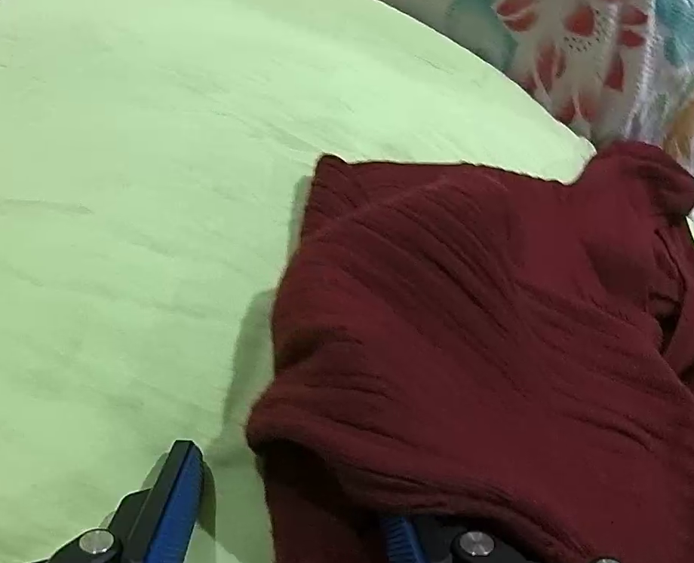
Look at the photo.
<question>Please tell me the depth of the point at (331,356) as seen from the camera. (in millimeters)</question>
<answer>117</answer>
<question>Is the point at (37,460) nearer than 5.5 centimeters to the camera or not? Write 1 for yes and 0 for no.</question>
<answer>0</answer>
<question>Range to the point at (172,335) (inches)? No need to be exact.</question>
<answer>5</answer>
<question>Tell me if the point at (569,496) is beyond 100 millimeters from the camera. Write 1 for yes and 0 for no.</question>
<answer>1</answer>
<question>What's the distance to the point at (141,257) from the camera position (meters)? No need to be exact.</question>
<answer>0.15</answer>
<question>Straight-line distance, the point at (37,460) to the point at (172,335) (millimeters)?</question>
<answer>58</answer>
